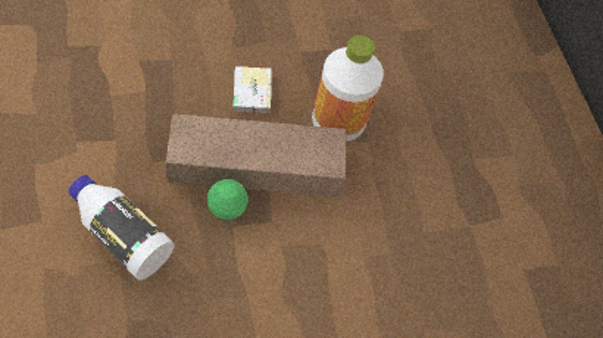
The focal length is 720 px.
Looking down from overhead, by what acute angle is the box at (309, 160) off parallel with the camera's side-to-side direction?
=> 2°.
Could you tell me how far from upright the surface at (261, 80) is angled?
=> 90°.
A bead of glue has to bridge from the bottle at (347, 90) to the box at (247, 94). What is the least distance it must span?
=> 0.054 m.
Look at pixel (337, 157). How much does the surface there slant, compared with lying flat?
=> 1°.
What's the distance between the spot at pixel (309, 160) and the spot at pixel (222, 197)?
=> 0.112 m.
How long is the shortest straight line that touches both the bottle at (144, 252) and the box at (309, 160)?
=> 0.057 m.
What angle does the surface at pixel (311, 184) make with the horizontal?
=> 90°.
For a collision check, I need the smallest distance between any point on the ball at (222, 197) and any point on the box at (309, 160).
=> 0.005 m.
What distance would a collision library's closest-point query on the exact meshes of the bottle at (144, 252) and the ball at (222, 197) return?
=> 0.061 m.
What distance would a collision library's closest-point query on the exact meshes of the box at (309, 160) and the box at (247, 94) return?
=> 0.043 m.
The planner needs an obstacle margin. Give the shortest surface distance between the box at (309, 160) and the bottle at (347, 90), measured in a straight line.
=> 0.011 m.
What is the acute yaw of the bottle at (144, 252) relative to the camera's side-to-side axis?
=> 42°.
